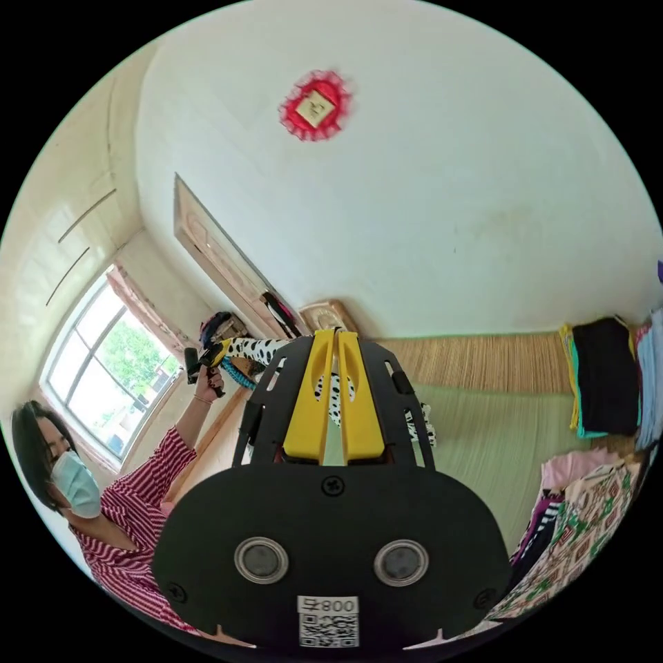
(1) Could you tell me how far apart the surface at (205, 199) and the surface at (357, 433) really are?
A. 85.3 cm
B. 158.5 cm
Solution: B. 158.5 cm
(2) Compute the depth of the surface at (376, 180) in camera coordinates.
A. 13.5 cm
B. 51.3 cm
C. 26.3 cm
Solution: B. 51.3 cm
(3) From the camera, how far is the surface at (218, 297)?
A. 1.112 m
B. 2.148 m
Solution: B. 2.148 m
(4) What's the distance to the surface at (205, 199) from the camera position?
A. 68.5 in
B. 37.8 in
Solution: B. 37.8 in
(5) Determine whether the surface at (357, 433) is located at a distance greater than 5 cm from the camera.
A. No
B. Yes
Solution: B. Yes
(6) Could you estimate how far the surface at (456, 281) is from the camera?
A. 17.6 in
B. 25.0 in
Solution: B. 25.0 in
